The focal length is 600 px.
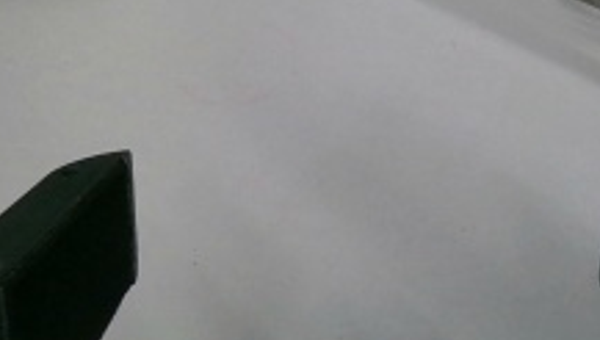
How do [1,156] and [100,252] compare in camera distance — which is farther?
[1,156]

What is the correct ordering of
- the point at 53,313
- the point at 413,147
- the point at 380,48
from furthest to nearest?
the point at 380,48, the point at 413,147, the point at 53,313

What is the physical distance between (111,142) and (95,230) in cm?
10.5

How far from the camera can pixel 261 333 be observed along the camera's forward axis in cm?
14.0

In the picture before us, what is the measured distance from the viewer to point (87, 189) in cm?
8.0

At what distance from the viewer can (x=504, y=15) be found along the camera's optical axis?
0.194 m

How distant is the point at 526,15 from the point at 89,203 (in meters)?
0.162

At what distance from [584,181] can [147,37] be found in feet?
0.479

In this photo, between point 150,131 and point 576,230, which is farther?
point 150,131

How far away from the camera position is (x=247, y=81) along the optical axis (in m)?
0.189

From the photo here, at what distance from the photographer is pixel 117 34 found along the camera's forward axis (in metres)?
0.211

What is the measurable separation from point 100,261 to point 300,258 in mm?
73

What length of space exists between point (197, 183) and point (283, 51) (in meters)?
0.056

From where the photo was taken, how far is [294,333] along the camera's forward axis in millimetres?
139

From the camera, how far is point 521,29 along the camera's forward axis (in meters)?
0.190

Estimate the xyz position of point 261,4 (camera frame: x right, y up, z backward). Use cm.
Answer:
(-1.4, 5.9, -21.1)

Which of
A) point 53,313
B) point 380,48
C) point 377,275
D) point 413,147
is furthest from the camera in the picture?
point 380,48

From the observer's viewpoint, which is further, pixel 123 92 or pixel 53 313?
pixel 123 92

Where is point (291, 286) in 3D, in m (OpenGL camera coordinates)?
(-0.002, -0.028, -0.146)

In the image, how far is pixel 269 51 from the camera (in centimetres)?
19.6

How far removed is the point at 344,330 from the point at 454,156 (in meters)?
0.057

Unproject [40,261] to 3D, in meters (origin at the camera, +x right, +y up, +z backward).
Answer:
(-0.029, -0.010, -0.068)

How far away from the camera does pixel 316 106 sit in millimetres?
180
